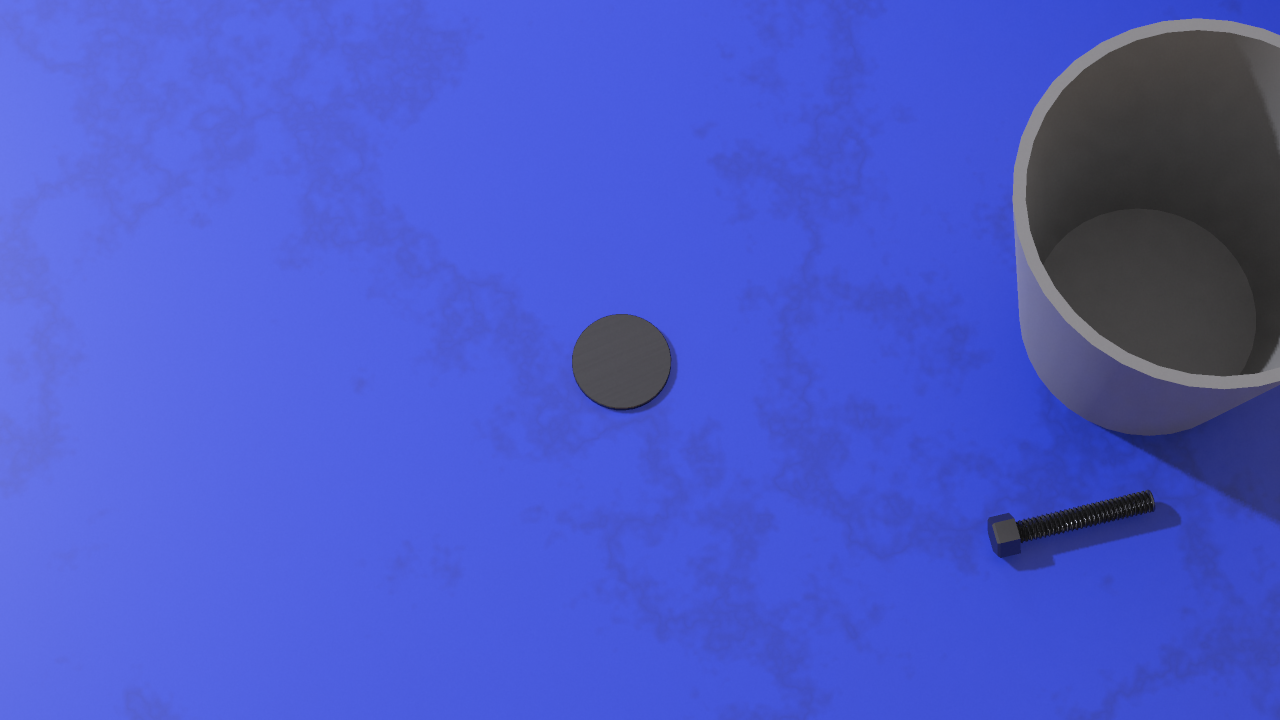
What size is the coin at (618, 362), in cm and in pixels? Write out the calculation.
Physical span ≈ 2.5 cm
Endpoints: (572, 362), (670, 362)
Apparent span = 670 - 572 = 98 px
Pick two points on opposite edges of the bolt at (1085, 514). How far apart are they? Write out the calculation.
Physical span ≈ 4.3 cm
Endpoints: (990, 539), (1153, 498)
Apparent span = sqrt((1153 - 990)^2 + (539 - 498)^2) = 168 px
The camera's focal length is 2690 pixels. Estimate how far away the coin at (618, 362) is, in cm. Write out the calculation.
Distance from the camera = focal length * physical span / apparent span = 2690 * 2.5 / 98 = 68.6 cm
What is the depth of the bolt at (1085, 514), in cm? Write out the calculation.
Distance from the camera = focal length * physical span / apparent span = 2690 * 4.3 / 168 = 68.9 cm
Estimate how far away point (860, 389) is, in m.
0.69
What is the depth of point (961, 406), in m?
0.69
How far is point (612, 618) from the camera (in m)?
0.67
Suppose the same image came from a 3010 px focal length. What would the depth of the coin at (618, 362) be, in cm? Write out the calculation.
Distance from the camera = focal length * physical span / apparent span = 3010 * 2.5 / 98 = 76.8 cm
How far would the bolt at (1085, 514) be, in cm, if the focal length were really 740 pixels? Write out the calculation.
Distance from the camera = focal length * physical span / apparent span = 740 * 4.3 / 168 = 18.9 cm
